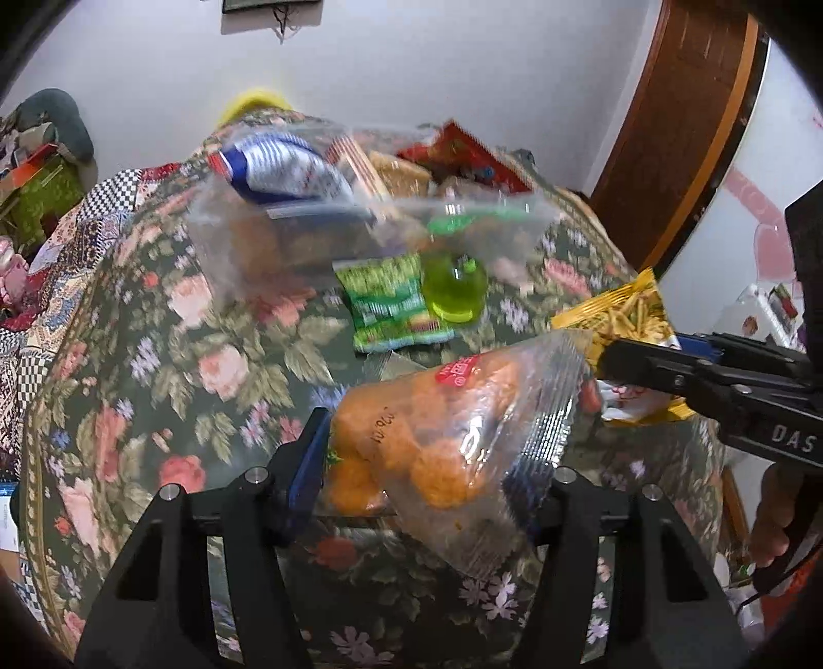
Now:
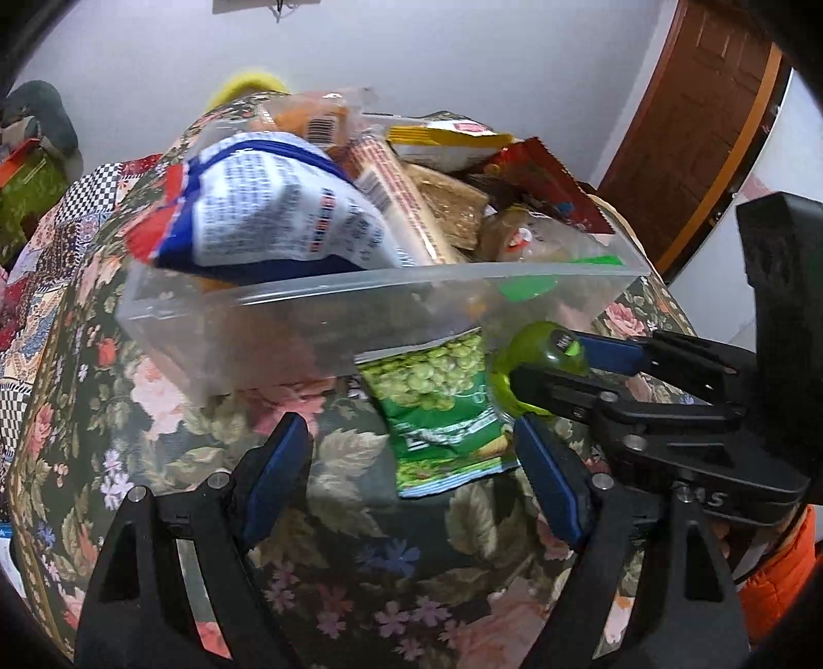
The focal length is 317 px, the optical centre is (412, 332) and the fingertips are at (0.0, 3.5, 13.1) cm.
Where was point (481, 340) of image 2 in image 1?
[419, 260]
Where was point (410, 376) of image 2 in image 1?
[367, 275]
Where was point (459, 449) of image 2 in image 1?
[396, 320]
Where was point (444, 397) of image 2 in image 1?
[389, 288]
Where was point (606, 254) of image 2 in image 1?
[519, 205]
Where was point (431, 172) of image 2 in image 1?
[387, 158]
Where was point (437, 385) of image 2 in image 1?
[385, 280]
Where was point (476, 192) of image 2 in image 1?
[419, 170]
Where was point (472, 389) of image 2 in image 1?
[408, 284]
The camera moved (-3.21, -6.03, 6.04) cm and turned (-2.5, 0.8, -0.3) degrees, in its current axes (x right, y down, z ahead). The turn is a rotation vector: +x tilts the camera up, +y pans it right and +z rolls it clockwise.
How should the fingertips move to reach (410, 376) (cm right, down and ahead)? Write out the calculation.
Match in image 1: (367, 275)
Lens distortion: small
Without the rotation = (367, 275) rotated by (2.5, -0.8, 0.3) degrees = (362, 260)
Shift in y = 260 - 376 = -116 px
Pixels from centre = 260 - 332 = -72 px
Depth = (focal length * move down - pixels from centre * move ahead) / shift = (317 * (-6.03) - (-72) * 6.04) / (-116) = (-1911.51 - (-434.88)) / (-116) = -1476.63 / (-116) = 12.7 cm
Right of the camera = (x - centre x) * depth / focal length = (410 - 412) * 12.7 / 317 = -0.1 cm
Down from the camera = (y - centre y) * depth / focal length = (376 - 332) * 12.7 / 317 = 1.8 cm
From the fingertips = (right, down, depth) - fingertips = (-0.1, 1.8, 12.7) - (0.0, 3.5, 13.1) = (-0.1, -1.7, -0.4) cm
Would closing now pinch that exact spot? maybe
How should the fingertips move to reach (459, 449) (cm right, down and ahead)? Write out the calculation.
Match in image 1: (396, 320)
Lens distortion: small
Without the rotation = (396, 320) rotated by (2.5, -0.8, 0.3) degrees = (392, 306)
Shift in y = 306 - 449 = -143 px
Pixels from centre = 306 - 332 = -26 px
Depth = (focal length * move down - pixels from centre * move ahead) / shift = (317 * (-6.03) - (-26) * 6.04) / (-143) = (-1911.51 - (-157.04)) / (-143) = -1754.47 / (-143) = 12.3 cm
Right of the camera ~ 1.9 cm
Down from the camera ~ 4.8 cm
From the fingertips = (right, down, depth) - fingertips = (1.9, 4.8, 12.3) - (0.0, 3.5, 13.1) = (1.9, 1.3, -0.8) cm
Would closing now pinch that exact spot? maybe
